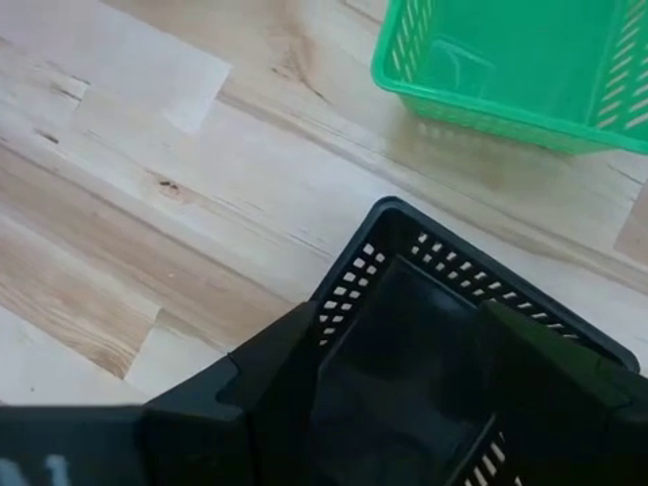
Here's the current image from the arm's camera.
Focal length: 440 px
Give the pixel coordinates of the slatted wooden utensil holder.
no slatted wooden utensil holder in view
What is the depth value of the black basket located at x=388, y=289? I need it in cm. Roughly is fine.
22 cm
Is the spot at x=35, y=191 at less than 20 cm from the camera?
no
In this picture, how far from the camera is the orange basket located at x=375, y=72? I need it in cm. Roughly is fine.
no orange basket in view
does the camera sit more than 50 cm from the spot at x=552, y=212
no
